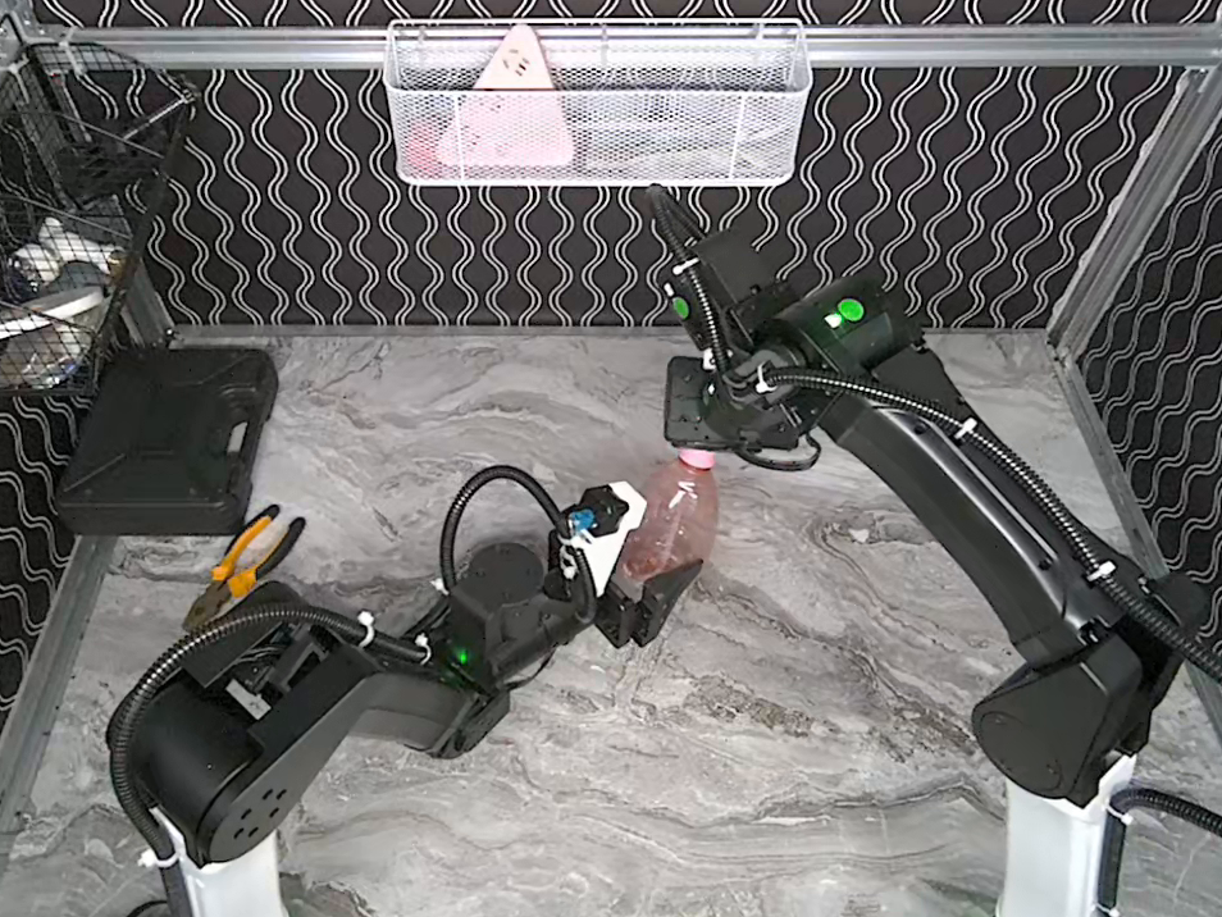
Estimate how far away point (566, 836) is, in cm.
84.5
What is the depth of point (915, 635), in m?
0.967
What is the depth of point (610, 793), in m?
0.870
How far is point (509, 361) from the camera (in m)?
1.203
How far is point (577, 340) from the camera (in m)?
1.234
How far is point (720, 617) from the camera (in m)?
0.983
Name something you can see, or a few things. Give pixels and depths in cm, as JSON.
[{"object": "white items in mesh basket", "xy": [42, 333], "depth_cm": 75.2}, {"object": "pink triangular card", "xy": [514, 117], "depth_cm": 89.9}, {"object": "black wire mesh basket", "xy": [10, 274], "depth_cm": 86.0}, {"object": "black plastic tool case", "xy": [163, 438], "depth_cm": 105.8}]
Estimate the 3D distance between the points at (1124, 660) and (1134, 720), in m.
0.090
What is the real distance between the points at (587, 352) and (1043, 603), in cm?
78.3
